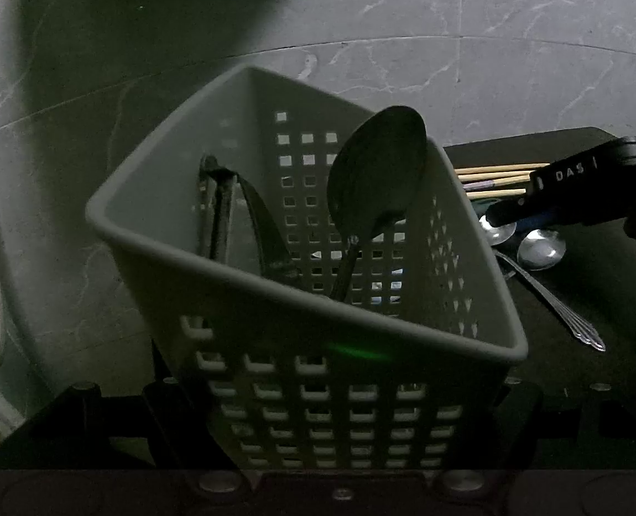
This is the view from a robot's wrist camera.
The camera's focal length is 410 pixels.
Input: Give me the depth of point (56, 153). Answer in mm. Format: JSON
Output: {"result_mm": 336}
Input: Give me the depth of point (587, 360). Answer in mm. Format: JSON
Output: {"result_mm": 226}
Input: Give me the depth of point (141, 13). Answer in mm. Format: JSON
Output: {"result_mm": 296}
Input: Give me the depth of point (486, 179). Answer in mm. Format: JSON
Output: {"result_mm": 397}
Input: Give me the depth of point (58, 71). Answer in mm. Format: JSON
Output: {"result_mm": 295}
